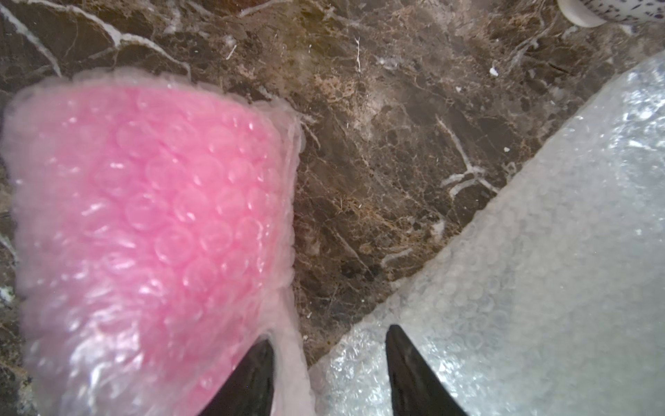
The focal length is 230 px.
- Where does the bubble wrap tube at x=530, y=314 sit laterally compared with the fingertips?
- right 5 inches
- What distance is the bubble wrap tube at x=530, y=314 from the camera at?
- 6 inches
